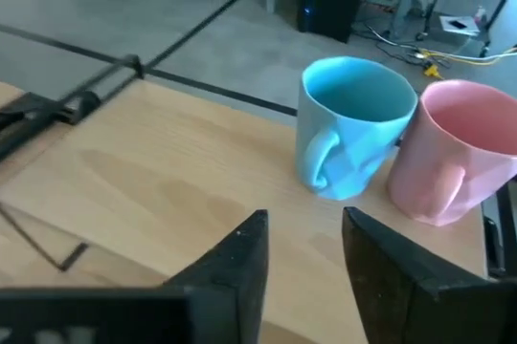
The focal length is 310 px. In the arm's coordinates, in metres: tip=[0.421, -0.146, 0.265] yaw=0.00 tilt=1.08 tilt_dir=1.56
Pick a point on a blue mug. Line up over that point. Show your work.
Blue mug: at (357, 96)
Spot straight below the gripper: (285, 328)
Offset right in the picture ≈ 0.065 m
Offset up in the picture ≈ 0.177 m
Picture right, in the arm's axes = (cos(yaw), sin(yaw)) = (cos(0.00), sin(0.00)) = (1.000, 0.000)
Picture up, in the arm's axes = (-sin(yaw), cos(yaw)) = (0.000, 1.000)
Move = offset right × picture right + offset up × picture up = 0.065 × (1.000, 0.000) + 0.177 × (0.000, 1.000) = (0.065, 0.177) m
Target = tip + move = (0.421, -0.146) + (0.065, 0.177) = (0.486, 0.031) m
Length of the move = √(0.065² + 0.177²) = 0.189 m
Already lined up (within 0.02 m)? 0.189 ≥ 0.02, so no
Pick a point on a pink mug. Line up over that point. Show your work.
Pink mug: at (477, 134)
Spot straight below the gripper: (285, 328)
Offset right in the picture ≈ 0.160 m
Offset up in the picture ≈ 0.136 m
Picture right, in the arm's axes = (cos(yaw), sin(yaw)) = (cos(0.00), sin(0.00)) = (1.000, 0.000)
Picture up, in the arm's axes = (-sin(yaw), cos(yaw)) = (0.000, 1.000)
Move = offset right × picture right + offset up × picture up = 0.160 × (1.000, 0.000) + 0.136 × (0.000, 1.000) = (0.160, 0.136) m
Target = tip + move = (0.421, -0.146) + (0.160, 0.136) = (0.581, -0.010) m
Length of the move = √(0.160² + 0.136²) = 0.210 m
Already lined up (within 0.02 m)? 0.210 ≥ 0.02, so no
